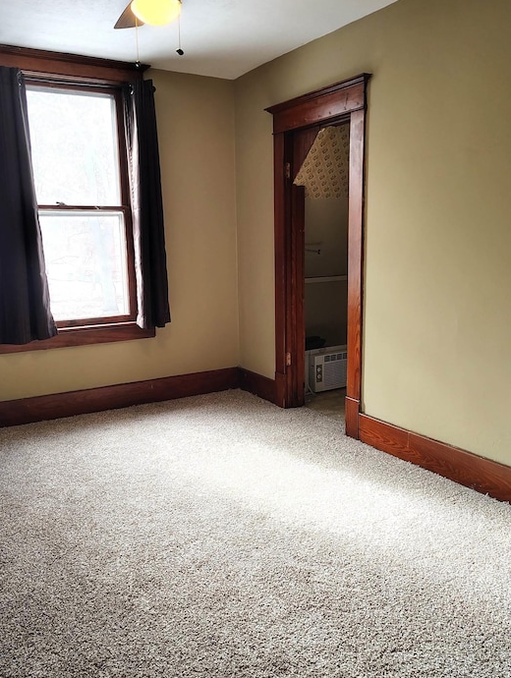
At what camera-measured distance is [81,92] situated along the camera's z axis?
404cm

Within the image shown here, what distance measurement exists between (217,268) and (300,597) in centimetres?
318

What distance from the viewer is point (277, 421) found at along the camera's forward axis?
4024mm

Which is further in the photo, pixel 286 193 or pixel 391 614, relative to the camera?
pixel 286 193

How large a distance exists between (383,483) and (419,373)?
2.18 feet

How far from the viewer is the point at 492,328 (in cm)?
275

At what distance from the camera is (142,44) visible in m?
3.67

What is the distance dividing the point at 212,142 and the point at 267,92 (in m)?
0.63

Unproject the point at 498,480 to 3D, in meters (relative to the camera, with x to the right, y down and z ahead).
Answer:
(1.20, 0.70, 2.76)

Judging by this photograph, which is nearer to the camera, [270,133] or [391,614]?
[391,614]

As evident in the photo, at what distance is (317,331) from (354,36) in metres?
2.68

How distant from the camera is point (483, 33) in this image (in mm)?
2675

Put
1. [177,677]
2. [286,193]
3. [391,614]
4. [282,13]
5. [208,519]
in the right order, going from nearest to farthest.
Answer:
[177,677] < [391,614] < [208,519] < [282,13] < [286,193]

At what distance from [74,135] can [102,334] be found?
4.87 feet

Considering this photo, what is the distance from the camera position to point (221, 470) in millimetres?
3156

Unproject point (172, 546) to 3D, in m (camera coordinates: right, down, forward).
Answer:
(-0.36, 0.90, 2.34)

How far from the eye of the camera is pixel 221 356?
4865 millimetres

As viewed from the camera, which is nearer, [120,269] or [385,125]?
[385,125]

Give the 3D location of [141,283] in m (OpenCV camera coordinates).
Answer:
(-0.87, -0.43, 4.22)

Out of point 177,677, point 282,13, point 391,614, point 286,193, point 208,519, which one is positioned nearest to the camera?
point 177,677

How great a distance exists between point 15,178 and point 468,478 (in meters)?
3.36

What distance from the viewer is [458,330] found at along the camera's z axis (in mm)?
2923

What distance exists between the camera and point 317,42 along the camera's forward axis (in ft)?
12.0
